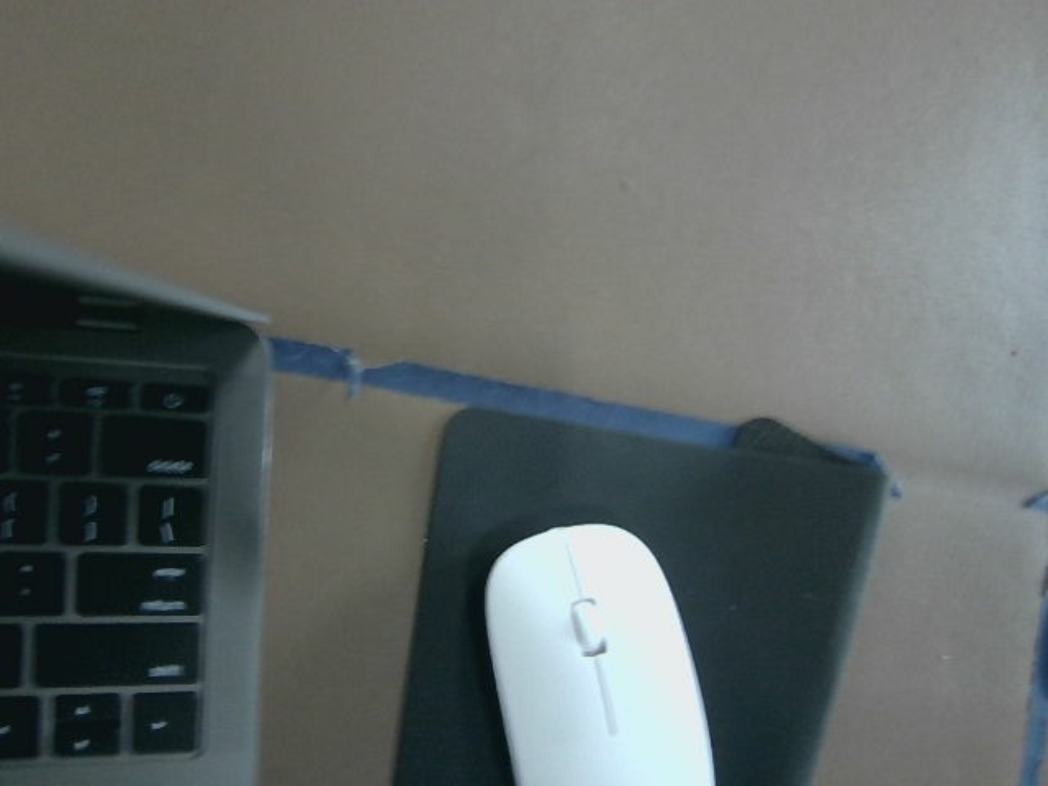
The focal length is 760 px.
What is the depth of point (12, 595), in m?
0.196
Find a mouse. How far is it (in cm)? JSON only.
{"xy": [587, 639], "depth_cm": 21.8}
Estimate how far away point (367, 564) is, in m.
0.227
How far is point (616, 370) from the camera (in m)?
0.247
